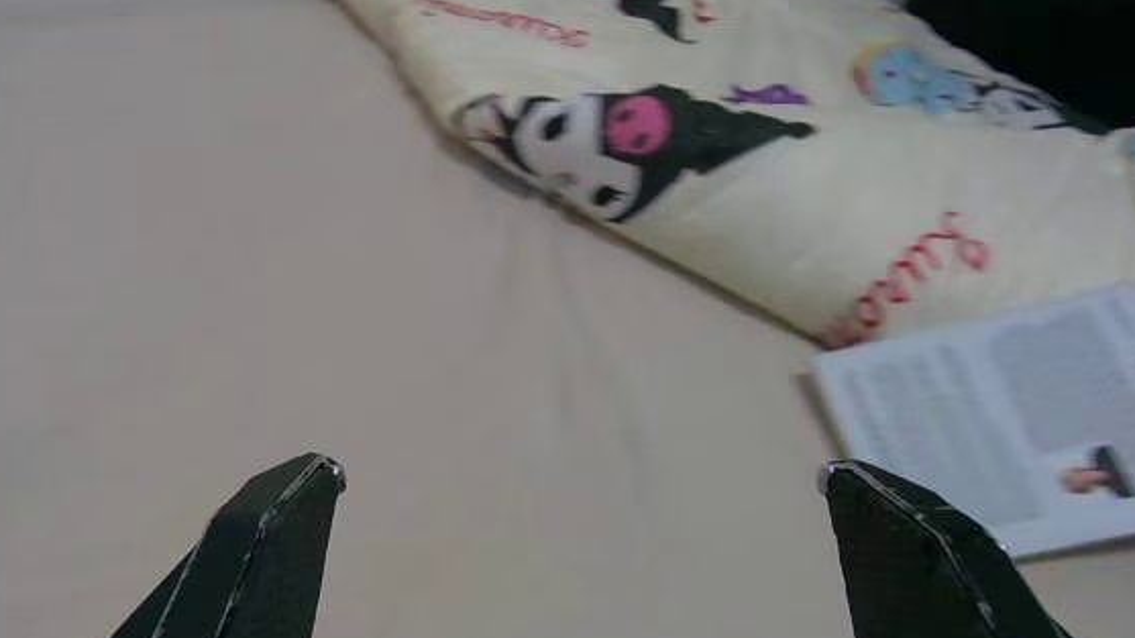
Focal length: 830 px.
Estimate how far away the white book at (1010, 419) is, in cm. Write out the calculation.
True span ≈ 14.5 cm
Endpoints: (986, 318), (1041, 550)
Apparent span = √((1041 - 986)² + (550 - 318)²) = 238 px
Depth = focal length × true span / apparent span = 830 × 14.5 / 238 = 50.6 cm
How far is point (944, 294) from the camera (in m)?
0.523
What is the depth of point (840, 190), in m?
0.538
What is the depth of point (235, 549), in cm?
8.1
